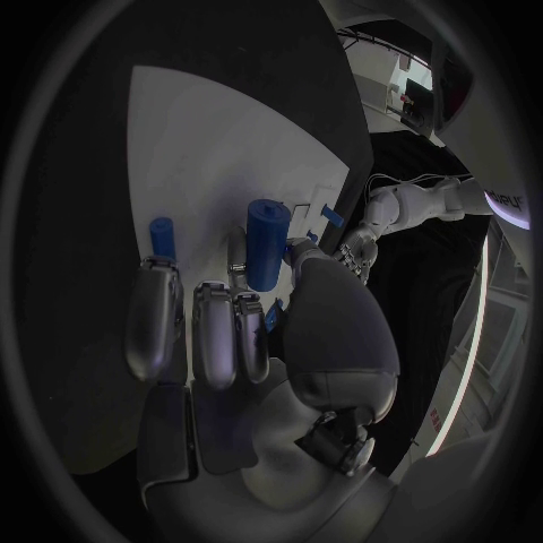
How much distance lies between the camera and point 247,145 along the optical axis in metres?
0.10

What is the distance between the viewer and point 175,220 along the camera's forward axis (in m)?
0.09

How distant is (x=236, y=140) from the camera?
8.8 centimetres

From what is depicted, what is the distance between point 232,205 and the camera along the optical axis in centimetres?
11.6

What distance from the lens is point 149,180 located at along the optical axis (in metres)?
0.06

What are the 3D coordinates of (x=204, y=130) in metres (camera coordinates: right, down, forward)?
(-0.036, -0.064, 0.069)

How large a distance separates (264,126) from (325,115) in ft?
0.35

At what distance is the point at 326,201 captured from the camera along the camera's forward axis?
282 mm

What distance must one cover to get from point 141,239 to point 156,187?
27mm

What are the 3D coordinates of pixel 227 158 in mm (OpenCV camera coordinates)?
(-27, -60, 91)

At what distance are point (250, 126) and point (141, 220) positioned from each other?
0.281ft

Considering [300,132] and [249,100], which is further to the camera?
[300,132]

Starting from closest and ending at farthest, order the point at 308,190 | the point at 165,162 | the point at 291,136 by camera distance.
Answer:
the point at 165,162
the point at 291,136
the point at 308,190

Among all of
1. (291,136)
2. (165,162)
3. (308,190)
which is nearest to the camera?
(165,162)

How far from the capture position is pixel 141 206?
0.06 meters

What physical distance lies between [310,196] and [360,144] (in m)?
0.24

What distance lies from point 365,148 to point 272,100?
42.1 cm

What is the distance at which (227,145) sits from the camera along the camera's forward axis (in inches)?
3.36

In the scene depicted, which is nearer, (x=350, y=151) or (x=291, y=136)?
(x=291, y=136)

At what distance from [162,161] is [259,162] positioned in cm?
7.5

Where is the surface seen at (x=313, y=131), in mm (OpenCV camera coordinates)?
(53, -127, 143)

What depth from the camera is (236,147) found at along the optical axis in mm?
91

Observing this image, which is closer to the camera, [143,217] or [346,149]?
[143,217]
